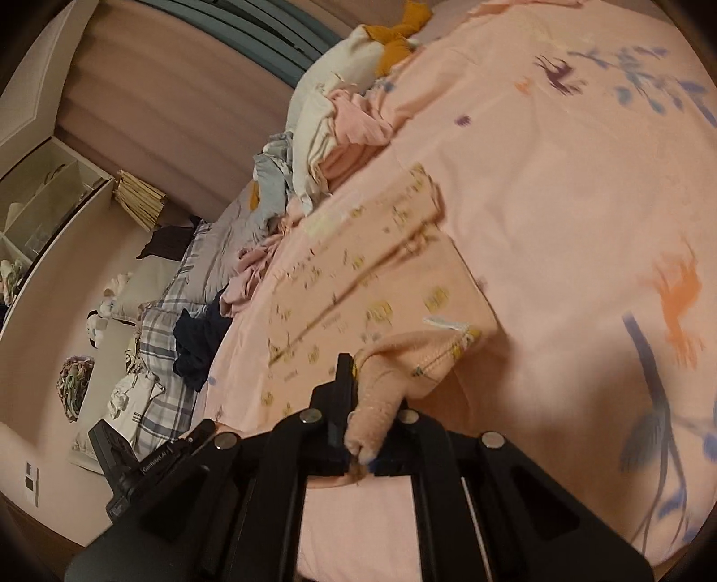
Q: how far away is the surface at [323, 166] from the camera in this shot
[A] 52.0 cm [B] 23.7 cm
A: A
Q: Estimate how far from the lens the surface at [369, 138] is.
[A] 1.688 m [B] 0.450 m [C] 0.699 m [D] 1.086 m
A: B
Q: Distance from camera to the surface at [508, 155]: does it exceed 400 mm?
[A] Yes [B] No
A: B
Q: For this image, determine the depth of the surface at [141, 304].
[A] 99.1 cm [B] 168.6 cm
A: A
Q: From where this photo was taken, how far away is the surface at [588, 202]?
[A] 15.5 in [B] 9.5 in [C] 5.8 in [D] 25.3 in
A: C
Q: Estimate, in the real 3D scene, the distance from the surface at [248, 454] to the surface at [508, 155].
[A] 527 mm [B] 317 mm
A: B
